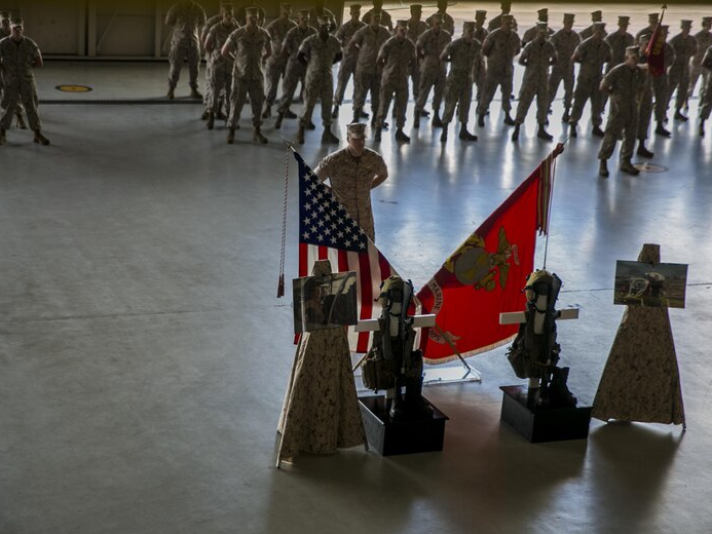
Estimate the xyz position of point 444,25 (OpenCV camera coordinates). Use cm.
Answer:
(176, -483, 2063)

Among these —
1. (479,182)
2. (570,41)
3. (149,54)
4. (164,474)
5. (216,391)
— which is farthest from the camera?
(149,54)

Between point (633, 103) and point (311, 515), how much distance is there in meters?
11.3

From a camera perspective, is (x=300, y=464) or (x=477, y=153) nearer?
(x=300, y=464)

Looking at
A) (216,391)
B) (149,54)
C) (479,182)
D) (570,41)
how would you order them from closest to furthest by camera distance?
(216,391) → (479,182) → (570,41) → (149,54)

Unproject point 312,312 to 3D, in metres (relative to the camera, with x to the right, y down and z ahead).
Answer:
(-0.29, 0.31, 7.03)

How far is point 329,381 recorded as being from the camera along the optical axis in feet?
23.7

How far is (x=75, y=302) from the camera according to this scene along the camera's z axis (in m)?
10.0

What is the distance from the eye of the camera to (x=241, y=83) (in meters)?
16.9

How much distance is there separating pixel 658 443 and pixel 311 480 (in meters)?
2.73

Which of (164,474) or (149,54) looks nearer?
(164,474)

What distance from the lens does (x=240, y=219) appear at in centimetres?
1311

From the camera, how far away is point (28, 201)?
13321mm

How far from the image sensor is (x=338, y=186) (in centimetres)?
953

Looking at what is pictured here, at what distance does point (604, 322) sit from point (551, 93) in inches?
398

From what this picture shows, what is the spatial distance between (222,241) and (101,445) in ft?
17.0

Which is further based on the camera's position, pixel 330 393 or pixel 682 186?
pixel 682 186

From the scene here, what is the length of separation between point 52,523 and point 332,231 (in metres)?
3.05

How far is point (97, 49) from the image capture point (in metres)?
25.0

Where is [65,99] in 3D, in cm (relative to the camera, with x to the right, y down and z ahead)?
(-563, -325, 2006)

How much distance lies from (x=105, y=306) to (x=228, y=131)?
826cm

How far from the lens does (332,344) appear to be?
284 inches

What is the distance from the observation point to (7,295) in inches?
398
